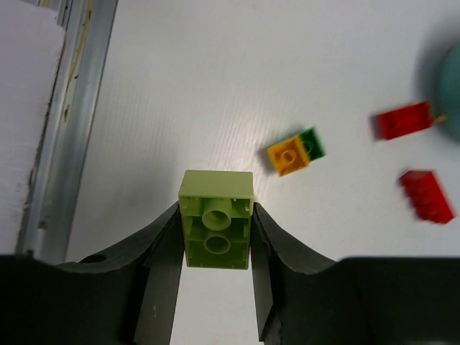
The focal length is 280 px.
Does the yellow-green lego at (216,199) come in narrower than 7cm? Write 1 for yes and 0 for no. 1
Check this for me: is the yellow lego at (290,157) narrower than 2cm? Write 1 for yes and 0 for no. 0
Which way, left or right, should the yellow-green lego at (216,199) be dragged across the image to reach the yellow lego at (290,157)? Right
Tell me: is the yellow-green lego at (216,199) closer to or farther from the camera than the yellow lego at (290,157)? Closer
